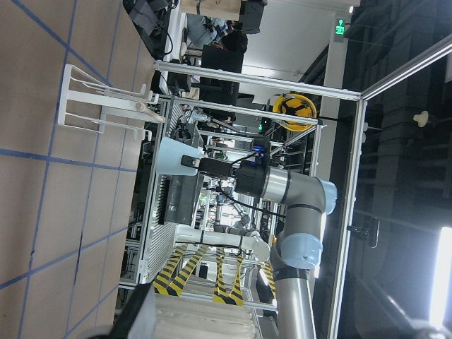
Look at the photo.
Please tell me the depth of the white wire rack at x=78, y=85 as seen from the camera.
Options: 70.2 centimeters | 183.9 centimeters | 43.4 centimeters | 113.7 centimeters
70.2 centimeters
